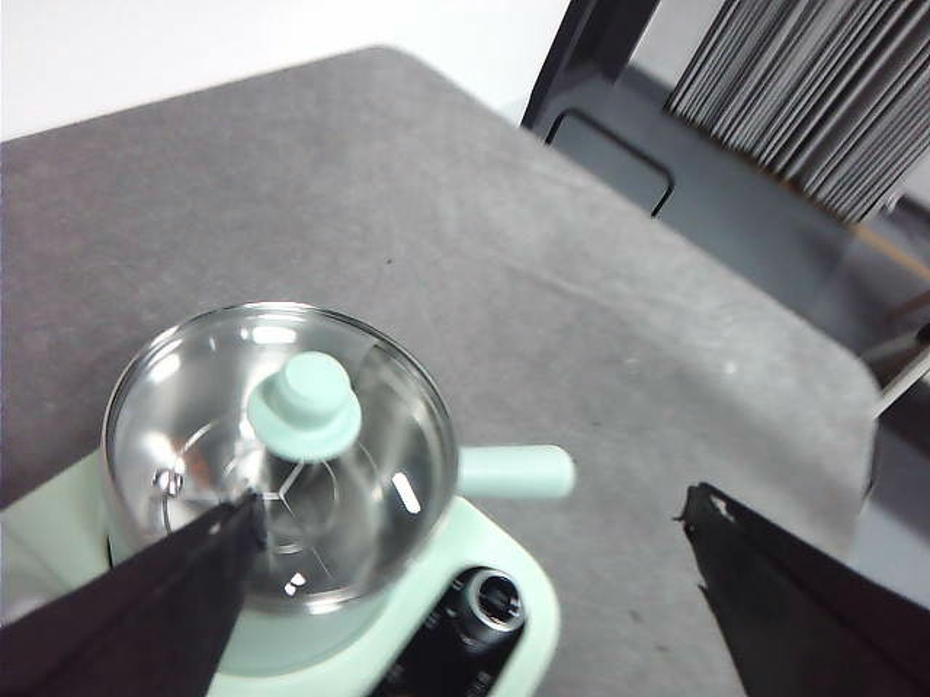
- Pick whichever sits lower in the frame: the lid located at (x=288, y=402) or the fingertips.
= the fingertips
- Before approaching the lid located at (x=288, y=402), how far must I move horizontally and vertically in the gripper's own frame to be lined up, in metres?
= 0.078 left and 0.045 down
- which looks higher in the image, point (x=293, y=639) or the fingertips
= the fingertips
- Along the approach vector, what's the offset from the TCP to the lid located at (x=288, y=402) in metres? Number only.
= 0.142
